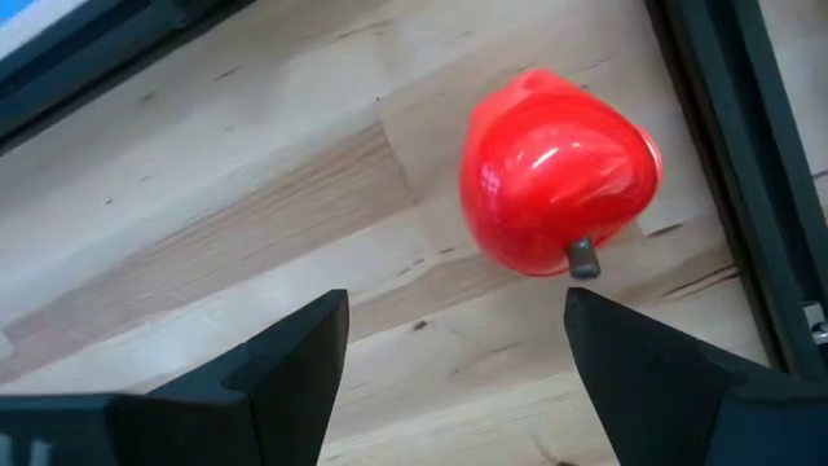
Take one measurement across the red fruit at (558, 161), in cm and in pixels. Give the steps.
True size ≈ 5.5 cm
Edges: (492, 256), (601, 100)
Size in the image = √((601 − 492)² + (256 − 100)²) = 190 px
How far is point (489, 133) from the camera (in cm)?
12.2
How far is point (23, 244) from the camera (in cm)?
20.6
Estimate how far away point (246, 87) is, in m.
0.172
